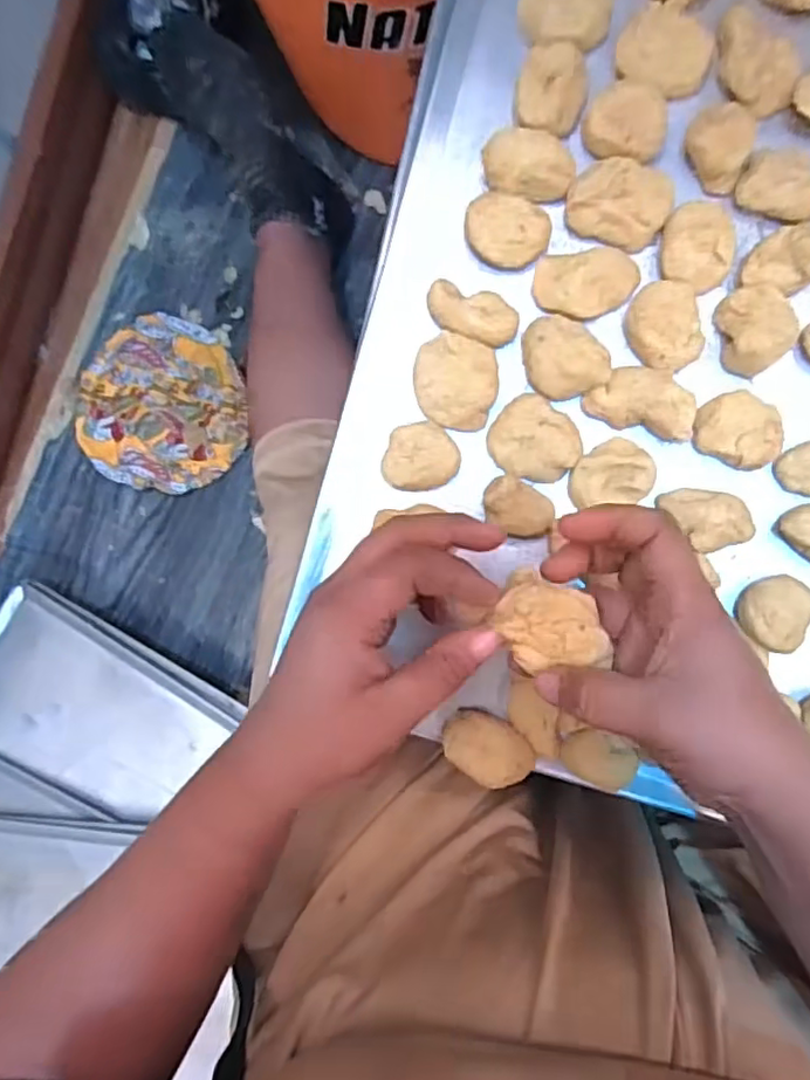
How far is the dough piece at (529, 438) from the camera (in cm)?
36.2
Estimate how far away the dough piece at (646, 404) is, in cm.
36.0
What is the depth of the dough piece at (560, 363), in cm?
35.4
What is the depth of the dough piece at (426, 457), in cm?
36.5
